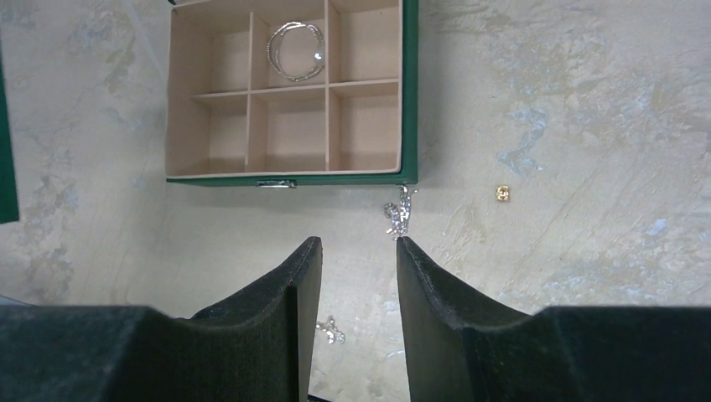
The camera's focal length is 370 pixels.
From the wrist camera's view, on which side of the gripper, right or left, could another object sit without sharing the tiny gold stud at pixel (502, 190)'s side?
(a) right
(b) left
-> b
Of the two sideways gaps around the tiny gold stud at pixel (502, 190), is the gap to the left border the larger one?
(a) no
(b) yes
-> b
